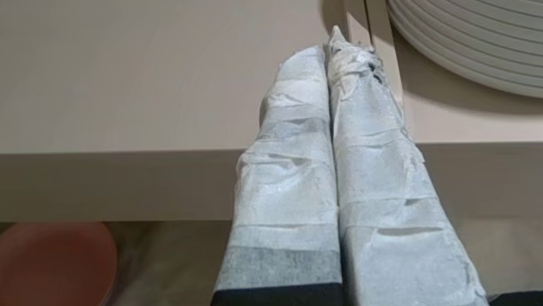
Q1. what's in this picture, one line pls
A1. A close view of a gripper's tape-wrapped fingers in front of a pale surface, with a couple of round items near the corners.

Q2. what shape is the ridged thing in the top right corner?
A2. It looks round, with a curved outer edge.

Q3. Can you tell how far the pink plate at (42, 279) is from the camera? (in millimeters) Just the number.
A3. 790

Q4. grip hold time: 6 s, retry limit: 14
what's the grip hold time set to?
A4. 6 s

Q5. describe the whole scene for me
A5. Two gripper fingers wrapped in whitish tape reach forward over a pale, flat surface. A ridged, light-coloured round object sits at the upper right, and a reddish round item is partly visible at the lower left, below the edge of the surface.

